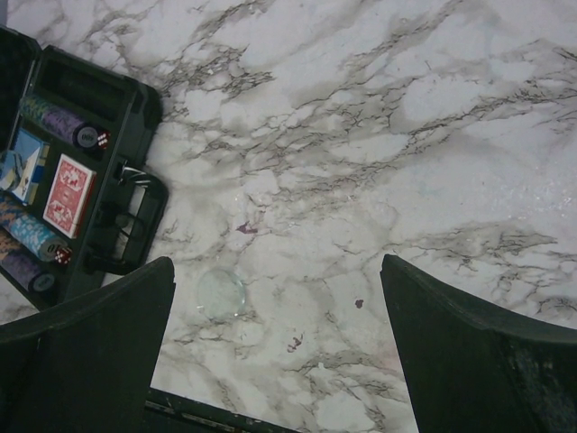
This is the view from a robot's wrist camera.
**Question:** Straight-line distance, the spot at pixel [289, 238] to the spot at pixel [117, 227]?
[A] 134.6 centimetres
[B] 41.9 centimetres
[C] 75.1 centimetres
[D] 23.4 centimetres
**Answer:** [D]

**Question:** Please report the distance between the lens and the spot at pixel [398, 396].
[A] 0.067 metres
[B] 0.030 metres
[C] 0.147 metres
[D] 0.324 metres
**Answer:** [D]

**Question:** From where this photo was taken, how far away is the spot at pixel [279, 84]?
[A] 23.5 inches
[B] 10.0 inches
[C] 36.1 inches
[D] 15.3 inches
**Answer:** [D]

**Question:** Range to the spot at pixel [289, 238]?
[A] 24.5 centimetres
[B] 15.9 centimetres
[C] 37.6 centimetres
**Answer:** [C]

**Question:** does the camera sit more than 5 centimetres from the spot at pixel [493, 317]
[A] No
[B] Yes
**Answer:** [B]

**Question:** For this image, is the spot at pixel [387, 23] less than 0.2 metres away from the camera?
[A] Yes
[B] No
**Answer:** [B]

